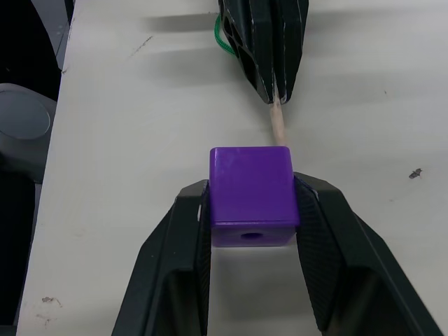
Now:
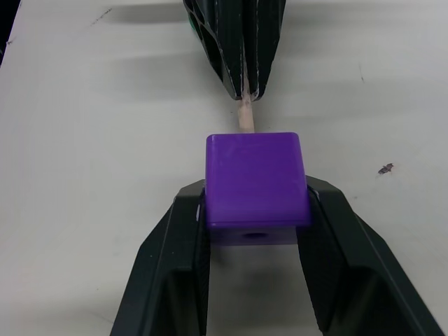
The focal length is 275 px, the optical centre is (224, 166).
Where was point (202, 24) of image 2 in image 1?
[240, 46]
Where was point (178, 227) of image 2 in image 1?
on the gripper
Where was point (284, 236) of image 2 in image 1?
on the gripper
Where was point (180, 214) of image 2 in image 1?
on the gripper
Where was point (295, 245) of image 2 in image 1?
on the gripper
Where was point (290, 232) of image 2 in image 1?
on the gripper
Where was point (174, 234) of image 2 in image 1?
on the gripper
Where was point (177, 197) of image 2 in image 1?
on the gripper
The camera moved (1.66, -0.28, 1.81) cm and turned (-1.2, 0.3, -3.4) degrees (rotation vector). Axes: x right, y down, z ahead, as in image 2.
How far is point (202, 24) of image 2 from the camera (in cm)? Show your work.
Same point in image 1: (240, 46)
Lens distortion: small
Without the rotation = (240, 46) rotated by (1.2, -0.3, 3.4) degrees = (246, 40)
Disparity in x = 246 − 202 = 44 px
Pixels from centre = 246 − 224 = 22 px
Depth = (focal length × move right − pixels from centre × move ahead) / disparity = (275 × 1.66 − 22 × 1.81) / 44 = (456.5 − 39.82) / 44 = 416.68 / 44 = 9.5 cm
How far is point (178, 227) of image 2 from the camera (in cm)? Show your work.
Same point in image 1: it moves with the camera, so can't triangulate
Estimated depth ≈ 6.5 cm
